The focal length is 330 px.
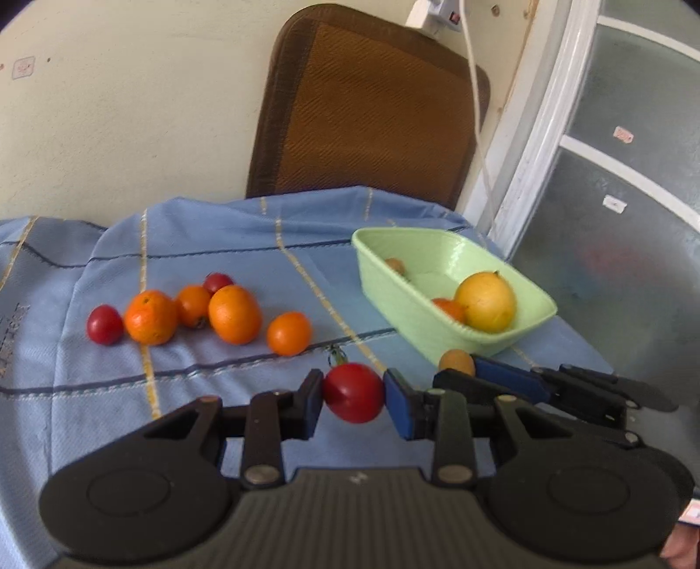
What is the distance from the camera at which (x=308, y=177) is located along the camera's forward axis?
0.398 m

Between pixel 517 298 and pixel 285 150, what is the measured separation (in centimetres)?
31.7

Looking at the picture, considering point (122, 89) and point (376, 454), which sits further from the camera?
point (122, 89)

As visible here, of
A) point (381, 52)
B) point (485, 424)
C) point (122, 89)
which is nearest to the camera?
point (485, 424)

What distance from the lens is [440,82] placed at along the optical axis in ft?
1.248

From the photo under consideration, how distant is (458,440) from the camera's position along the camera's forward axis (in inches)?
2.78

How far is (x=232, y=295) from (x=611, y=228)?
0.524 m

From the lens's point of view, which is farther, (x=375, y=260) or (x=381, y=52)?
(x=381, y=52)

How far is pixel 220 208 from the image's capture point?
0.325 metres

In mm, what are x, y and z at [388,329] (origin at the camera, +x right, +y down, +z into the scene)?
(25, 24, 274)

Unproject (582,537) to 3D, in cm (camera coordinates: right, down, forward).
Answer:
(3.9, 4.1, 3.5)

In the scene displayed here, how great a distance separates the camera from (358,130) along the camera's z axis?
38.6 centimetres

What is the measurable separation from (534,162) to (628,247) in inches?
8.52

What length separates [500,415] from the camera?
84 millimetres

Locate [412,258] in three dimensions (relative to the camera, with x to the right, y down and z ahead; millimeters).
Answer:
(61, -48, 358)

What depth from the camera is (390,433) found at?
187mm

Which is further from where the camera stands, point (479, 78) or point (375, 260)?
point (479, 78)

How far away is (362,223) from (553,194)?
1.127 ft

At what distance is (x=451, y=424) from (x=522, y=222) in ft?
1.770

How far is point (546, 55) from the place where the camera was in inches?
15.38

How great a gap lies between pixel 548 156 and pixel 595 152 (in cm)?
8.9

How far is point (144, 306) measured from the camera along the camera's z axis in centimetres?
17.5

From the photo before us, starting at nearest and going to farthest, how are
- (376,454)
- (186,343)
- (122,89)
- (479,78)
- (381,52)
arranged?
(376,454), (186,343), (122,89), (381,52), (479,78)
